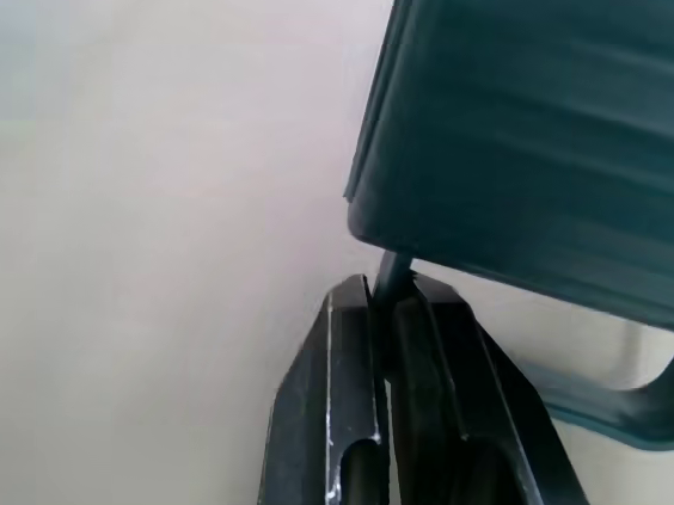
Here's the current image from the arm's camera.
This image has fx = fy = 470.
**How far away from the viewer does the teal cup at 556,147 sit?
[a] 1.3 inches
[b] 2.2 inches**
b

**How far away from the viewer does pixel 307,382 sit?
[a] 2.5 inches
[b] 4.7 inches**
a

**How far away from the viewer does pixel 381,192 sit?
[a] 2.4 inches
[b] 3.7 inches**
a

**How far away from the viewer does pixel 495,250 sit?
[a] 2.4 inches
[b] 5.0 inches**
a

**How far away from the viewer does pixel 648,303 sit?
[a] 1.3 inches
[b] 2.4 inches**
b

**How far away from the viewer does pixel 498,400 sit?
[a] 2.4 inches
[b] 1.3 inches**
a

